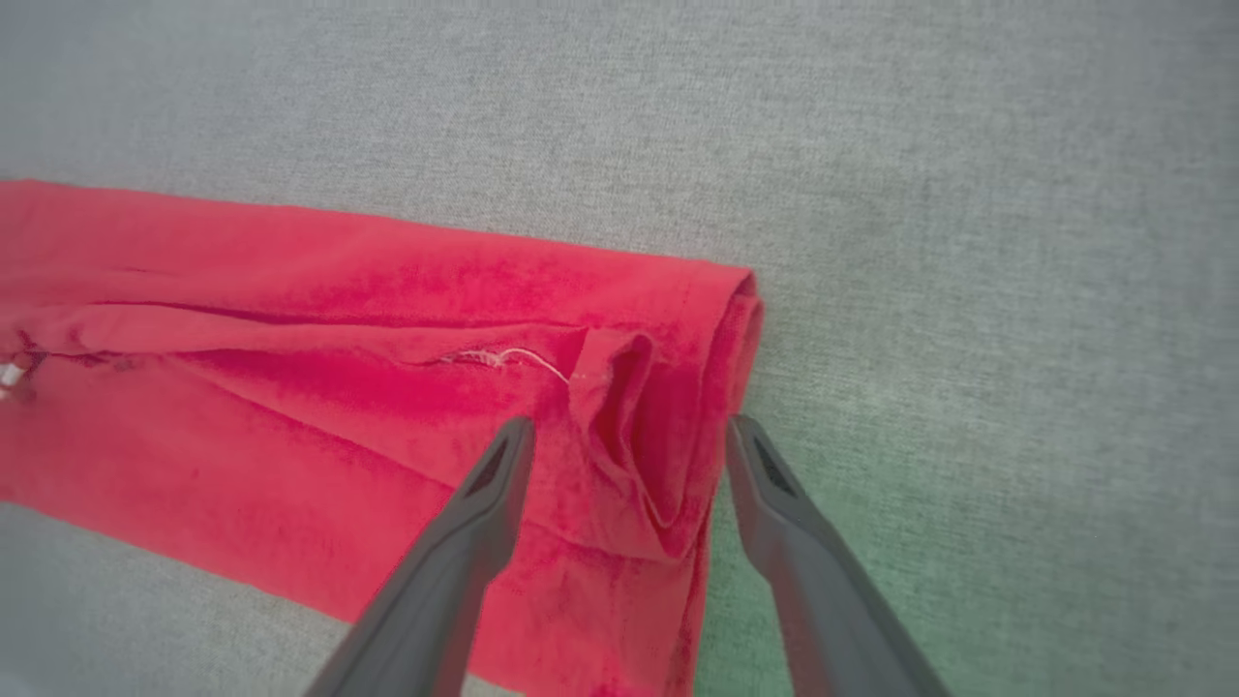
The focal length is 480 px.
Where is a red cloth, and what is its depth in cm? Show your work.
Pixel: (252, 429)
Edge pixels: (330, 614), (384, 218)
Size in the image = sqrt((384 - 330)^2 + (614 - 218)^2) = 400 px
Real size: about 13.1 cm
Depth = focal length * real size / size in the image = 480 * 13.1 / 400 = 15.7 cm
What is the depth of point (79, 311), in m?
0.181
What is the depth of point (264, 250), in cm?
17.5
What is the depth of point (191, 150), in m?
0.238
